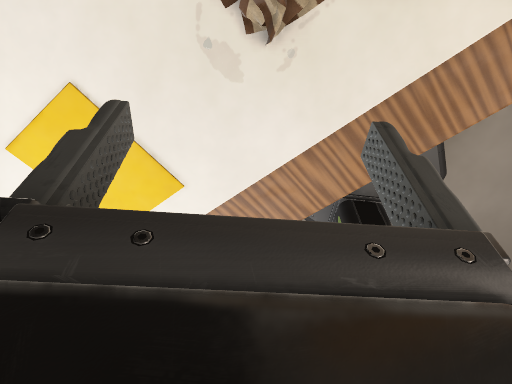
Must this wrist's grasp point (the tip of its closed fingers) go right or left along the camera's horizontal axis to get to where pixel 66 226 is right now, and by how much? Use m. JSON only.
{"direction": "left", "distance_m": 0.038}

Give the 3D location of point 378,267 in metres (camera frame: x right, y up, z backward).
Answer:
(0.026, -0.016, -0.071)

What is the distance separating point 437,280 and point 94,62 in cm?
46.6

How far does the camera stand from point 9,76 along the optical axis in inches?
17.15

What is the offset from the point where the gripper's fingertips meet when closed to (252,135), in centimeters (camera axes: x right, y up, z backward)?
(-0.3, 5.2, -32.5)

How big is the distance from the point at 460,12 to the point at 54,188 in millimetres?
467

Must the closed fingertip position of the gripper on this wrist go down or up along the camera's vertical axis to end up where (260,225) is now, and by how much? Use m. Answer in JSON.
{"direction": "down", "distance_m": 0.037}

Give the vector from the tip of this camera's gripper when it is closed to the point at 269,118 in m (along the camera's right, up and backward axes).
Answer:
(0.021, 0.073, -0.309)

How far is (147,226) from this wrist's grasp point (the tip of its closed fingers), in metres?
0.10

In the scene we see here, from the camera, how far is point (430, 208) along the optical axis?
0.11 meters

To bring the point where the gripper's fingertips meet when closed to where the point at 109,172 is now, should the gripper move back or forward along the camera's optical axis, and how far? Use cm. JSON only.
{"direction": "back", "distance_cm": 2.8}

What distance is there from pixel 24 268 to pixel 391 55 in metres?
0.46

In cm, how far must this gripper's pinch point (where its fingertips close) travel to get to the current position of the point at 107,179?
6.8

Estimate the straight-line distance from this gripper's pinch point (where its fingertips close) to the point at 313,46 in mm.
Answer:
303

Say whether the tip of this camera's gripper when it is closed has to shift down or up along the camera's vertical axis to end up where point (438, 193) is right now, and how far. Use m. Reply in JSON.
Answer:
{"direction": "down", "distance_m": 0.030}

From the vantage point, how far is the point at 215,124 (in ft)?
1.56

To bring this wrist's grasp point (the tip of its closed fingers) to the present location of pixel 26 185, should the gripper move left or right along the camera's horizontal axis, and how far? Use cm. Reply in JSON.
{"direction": "left", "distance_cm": 6.5}

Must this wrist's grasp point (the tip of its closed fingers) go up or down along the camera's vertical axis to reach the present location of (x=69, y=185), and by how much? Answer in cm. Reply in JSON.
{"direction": "down", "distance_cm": 2.8}

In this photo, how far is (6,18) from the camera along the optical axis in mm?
396

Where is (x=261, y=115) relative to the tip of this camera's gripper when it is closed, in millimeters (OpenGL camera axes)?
(10, 76, -307)
